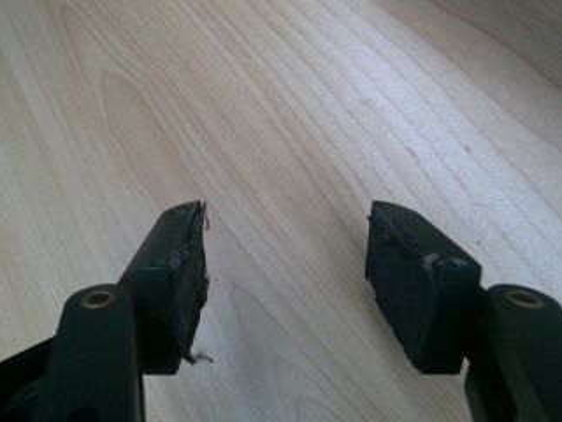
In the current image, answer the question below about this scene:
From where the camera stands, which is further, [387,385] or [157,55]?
[157,55]

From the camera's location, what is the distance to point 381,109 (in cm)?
14.2

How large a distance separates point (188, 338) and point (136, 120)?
127mm

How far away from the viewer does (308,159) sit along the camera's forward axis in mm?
146

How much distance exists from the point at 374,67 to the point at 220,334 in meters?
0.116

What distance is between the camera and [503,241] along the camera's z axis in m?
0.123

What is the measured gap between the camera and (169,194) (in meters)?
0.162

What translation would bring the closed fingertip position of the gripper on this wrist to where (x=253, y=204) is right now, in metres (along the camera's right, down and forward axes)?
(-0.012, -0.009, 0.037)

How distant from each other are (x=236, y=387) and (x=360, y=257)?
0.066 metres

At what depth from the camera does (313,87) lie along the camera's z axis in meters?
0.151

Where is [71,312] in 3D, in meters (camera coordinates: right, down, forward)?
(-0.036, 0.017, 0.063)

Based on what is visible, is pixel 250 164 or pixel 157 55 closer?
pixel 250 164

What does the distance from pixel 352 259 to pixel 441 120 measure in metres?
0.057

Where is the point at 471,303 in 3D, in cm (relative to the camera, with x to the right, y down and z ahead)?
(3.5, 1.7, 7.2)

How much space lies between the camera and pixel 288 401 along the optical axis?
132 mm

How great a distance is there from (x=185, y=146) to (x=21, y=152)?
102 mm

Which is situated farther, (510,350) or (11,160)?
(11,160)

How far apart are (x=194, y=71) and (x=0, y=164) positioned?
12.4 cm

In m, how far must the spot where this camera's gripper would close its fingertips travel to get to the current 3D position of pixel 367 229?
0.037

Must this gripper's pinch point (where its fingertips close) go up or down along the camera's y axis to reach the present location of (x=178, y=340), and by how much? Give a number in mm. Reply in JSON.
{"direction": "down", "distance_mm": 19}

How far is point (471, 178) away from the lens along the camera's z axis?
5.07 inches

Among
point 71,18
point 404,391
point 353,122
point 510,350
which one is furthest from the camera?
point 71,18

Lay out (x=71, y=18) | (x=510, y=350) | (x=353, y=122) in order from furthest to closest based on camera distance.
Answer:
(x=71, y=18) > (x=353, y=122) > (x=510, y=350)

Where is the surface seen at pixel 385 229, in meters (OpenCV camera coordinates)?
(0.024, 0.004, 0.091)

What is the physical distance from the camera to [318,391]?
130 millimetres

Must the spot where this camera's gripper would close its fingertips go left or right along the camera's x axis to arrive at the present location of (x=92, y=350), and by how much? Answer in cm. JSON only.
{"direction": "left", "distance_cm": 2.9}

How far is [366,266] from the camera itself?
131 mm
